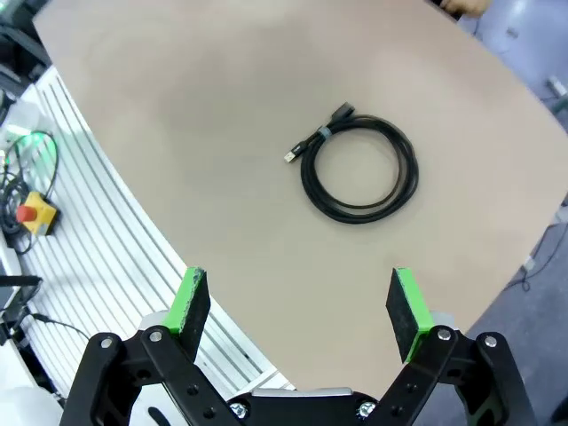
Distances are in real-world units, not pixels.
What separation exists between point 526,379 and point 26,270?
1.988 m

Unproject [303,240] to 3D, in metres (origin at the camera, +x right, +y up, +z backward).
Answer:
(0.024, -0.027, -0.411)

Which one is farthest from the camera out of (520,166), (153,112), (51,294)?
(51,294)

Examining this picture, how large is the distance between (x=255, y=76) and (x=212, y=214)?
215mm

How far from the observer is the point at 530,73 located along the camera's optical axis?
1.256 metres

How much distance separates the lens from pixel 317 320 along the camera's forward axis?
1.299ft

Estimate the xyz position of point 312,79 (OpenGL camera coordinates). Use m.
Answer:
(0.040, 0.204, -0.440)

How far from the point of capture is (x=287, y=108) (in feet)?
1.435

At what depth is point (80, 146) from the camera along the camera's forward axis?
64.3 centimetres

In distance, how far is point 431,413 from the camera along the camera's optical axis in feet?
3.695

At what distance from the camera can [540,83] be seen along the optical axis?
1241 millimetres

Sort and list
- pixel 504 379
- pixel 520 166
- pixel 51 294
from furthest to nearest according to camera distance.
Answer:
pixel 51 294
pixel 520 166
pixel 504 379

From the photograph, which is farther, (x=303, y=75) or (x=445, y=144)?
(x=303, y=75)

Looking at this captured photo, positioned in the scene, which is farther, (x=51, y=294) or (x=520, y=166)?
(x=51, y=294)

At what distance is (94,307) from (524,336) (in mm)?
1645

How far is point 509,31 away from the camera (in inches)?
51.06

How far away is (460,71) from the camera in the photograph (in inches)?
16.41

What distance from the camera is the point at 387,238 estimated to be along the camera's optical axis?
1.311ft

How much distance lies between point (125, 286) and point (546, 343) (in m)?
1.724

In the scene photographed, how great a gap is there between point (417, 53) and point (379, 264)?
0.331m

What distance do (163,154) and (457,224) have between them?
1.409ft

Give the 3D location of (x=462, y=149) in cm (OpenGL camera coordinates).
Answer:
(25.2, 9.9, -40.2)

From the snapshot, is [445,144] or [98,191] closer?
[445,144]
